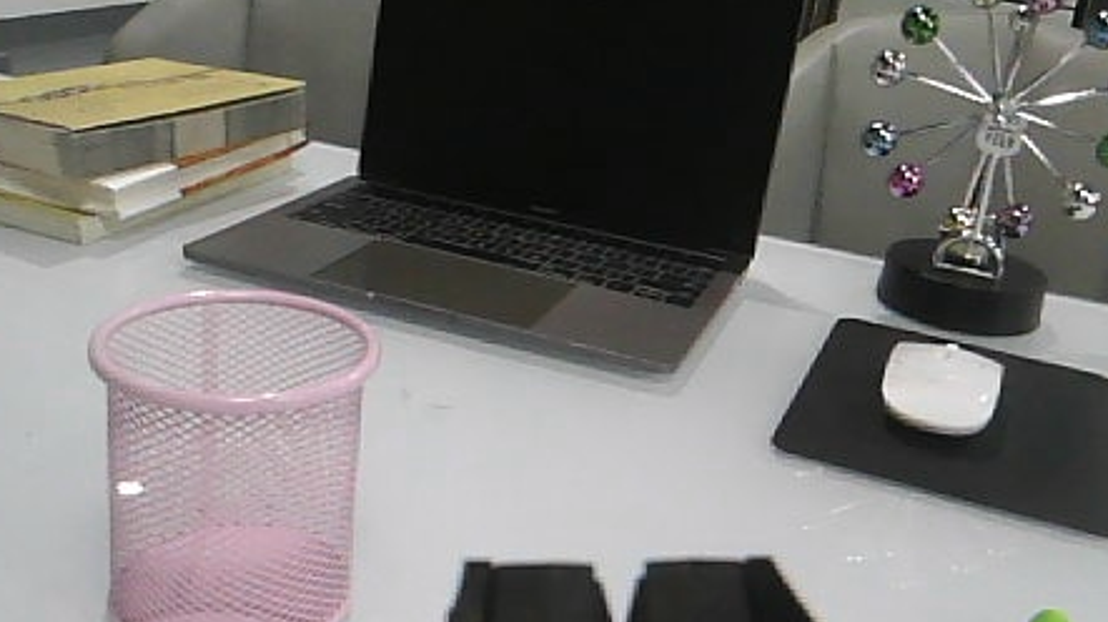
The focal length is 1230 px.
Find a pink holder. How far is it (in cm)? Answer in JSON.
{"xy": [274, 435], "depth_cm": 37.4}
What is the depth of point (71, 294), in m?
0.668
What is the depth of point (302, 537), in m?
0.398
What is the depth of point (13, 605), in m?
0.422
